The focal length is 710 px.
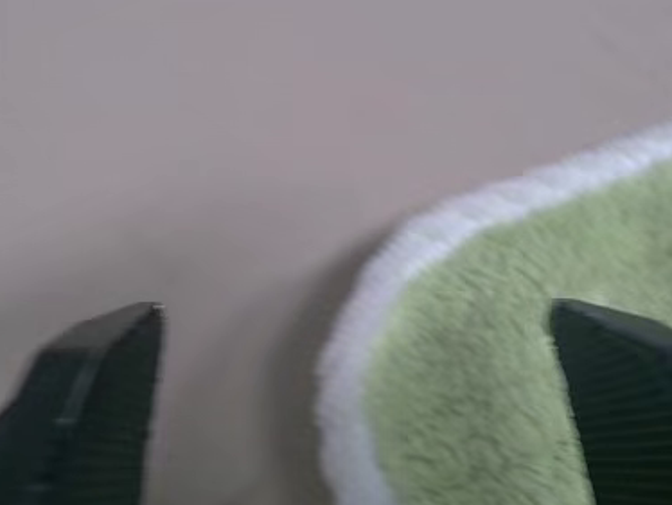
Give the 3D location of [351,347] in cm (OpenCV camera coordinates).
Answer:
(0.3, 1.8, 13.4)

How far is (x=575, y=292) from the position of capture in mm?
140

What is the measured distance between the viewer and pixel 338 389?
12.9 cm

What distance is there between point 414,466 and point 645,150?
9.2 cm

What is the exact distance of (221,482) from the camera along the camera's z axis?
11.7 centimetres

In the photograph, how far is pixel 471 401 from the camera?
12.7cm

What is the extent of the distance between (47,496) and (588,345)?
6.9 centimetres

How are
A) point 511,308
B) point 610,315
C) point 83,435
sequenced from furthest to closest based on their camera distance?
point 511,308, point 610,315, point 83,435

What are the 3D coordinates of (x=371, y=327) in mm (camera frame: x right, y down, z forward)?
(7, 15, 136)

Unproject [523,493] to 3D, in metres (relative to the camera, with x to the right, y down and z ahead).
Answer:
(0.031, 0.040, 0.118)

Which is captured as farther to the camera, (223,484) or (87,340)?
(223,484)

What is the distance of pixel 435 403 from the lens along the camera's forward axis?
0.416 ft

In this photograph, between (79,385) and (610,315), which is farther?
(610,315)

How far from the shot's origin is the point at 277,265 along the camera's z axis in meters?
0.14

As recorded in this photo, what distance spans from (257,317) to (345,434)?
0.096 ft

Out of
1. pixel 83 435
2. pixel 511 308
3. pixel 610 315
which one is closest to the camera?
pixel 83 435

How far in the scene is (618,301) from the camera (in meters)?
0.14

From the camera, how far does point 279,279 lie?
14.3 centimetres

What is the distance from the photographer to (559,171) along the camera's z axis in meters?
0.16

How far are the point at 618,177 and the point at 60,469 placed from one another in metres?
0.13

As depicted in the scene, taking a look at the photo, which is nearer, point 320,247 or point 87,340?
point 87,340
